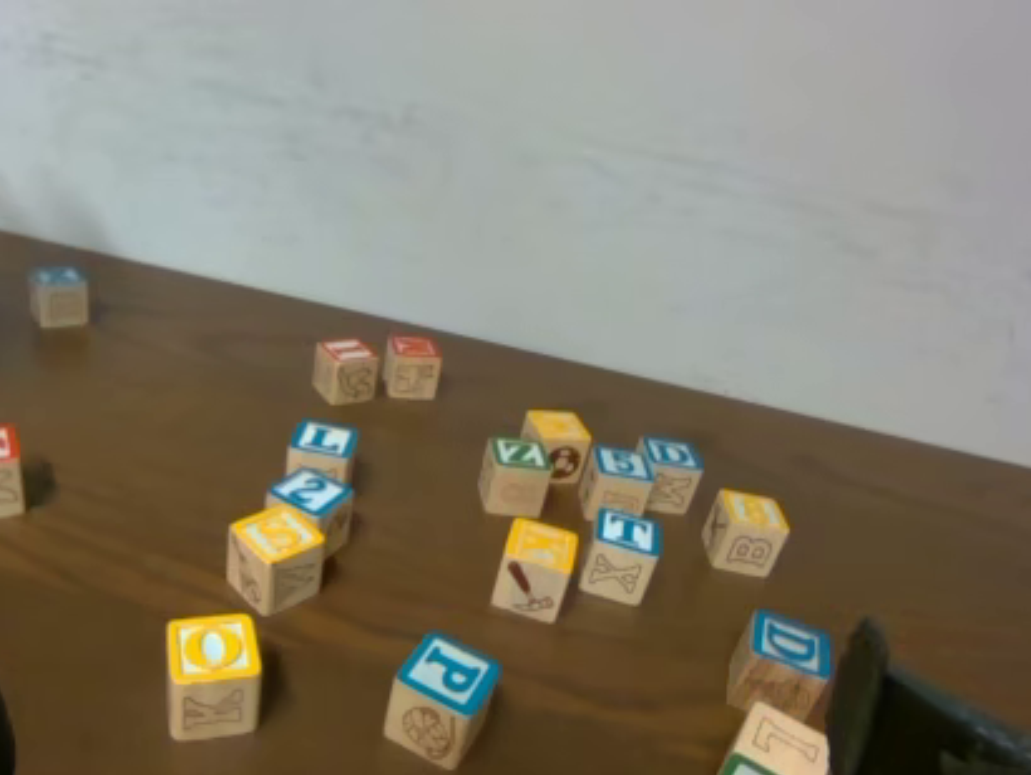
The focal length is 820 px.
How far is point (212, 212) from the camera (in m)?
0.619
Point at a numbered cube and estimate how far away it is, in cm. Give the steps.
Position in the image: (441, 690)
Opposite edges: (414, 751), (466, 647)
Size in the image = √((466 - 414)² + (751 - 647)²) = 116 px
Physical size ≈ 4.1 cm
Depth = focal length · physical size / size in the image = 820 · 4.1 / 116 = 29.0 cm
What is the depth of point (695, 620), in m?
0.384
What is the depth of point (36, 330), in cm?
51.9
